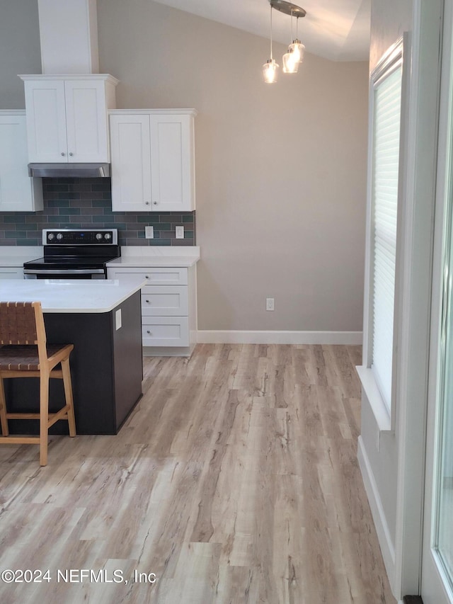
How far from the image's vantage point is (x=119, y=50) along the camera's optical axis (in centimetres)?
576

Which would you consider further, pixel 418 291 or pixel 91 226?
pixel 91 226

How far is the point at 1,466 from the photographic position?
3.44m

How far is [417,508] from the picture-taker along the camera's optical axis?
7.22 feet

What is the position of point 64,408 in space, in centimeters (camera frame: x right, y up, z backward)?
(-93, -61, -371)

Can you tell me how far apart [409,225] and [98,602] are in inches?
67.0

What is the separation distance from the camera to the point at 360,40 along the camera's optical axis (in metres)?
4.77

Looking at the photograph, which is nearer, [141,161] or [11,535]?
[11,535]

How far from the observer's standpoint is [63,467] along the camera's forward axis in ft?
11.2

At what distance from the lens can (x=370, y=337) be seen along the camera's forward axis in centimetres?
315

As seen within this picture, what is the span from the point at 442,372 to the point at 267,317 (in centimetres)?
413

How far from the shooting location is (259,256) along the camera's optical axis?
6023 mm

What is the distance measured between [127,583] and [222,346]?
145 inches

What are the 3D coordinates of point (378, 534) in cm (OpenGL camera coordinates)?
(63, -97, -270)

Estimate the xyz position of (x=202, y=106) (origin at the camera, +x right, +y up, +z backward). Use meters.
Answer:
(-0.21, 1.75, -5.80)

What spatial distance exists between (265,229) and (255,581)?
13.0 feet

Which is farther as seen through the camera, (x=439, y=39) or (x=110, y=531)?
(x=110, y=531)

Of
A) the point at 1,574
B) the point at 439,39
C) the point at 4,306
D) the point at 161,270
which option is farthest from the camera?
the point at 161,270

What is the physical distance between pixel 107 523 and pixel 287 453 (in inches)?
45.5

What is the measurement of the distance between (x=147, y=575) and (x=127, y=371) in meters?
1.79

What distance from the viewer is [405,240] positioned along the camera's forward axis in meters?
2.17

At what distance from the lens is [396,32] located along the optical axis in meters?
2.44

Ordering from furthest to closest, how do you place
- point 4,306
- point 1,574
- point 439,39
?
1. point 4,306
2. point 1,574
3. point 439,39
